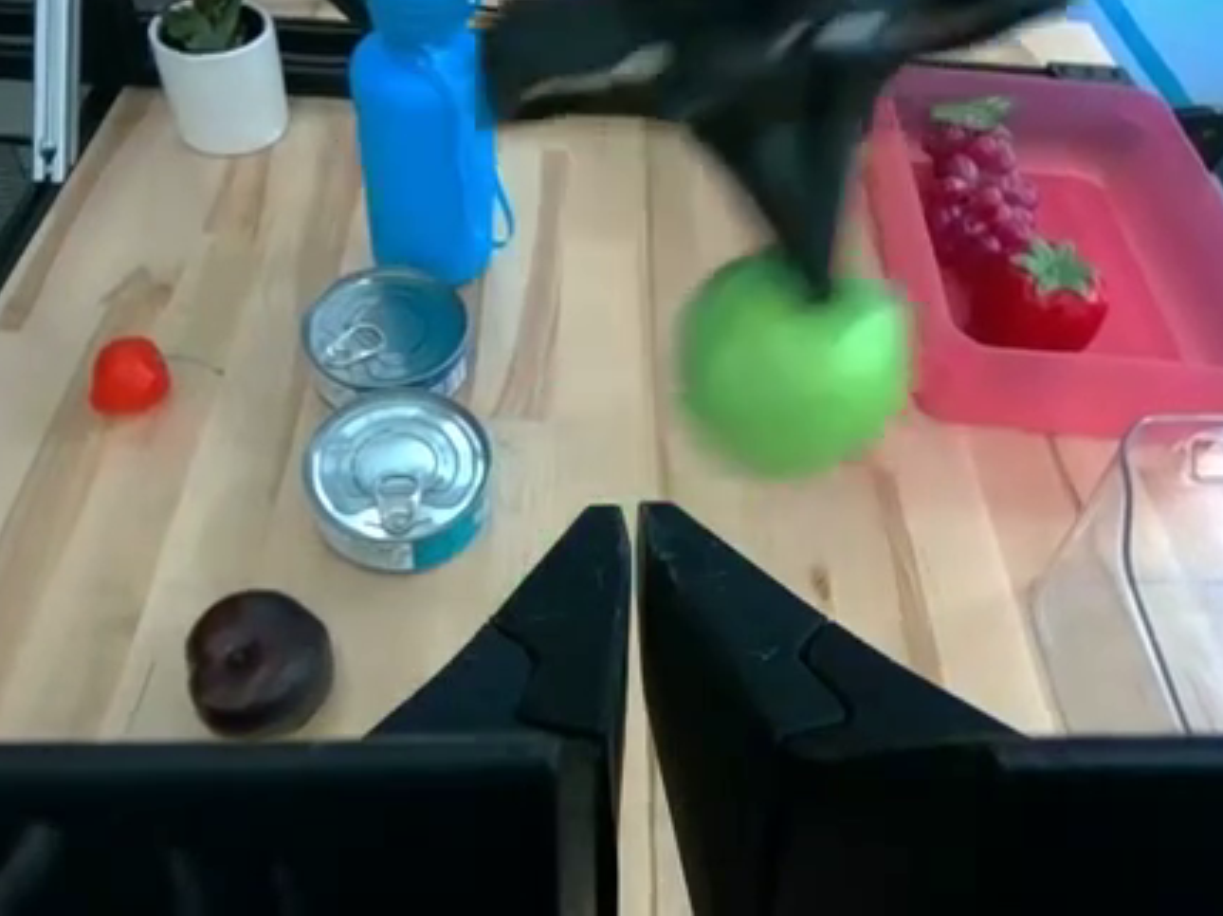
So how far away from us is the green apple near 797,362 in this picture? 295 millimeters
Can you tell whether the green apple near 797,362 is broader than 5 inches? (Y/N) N
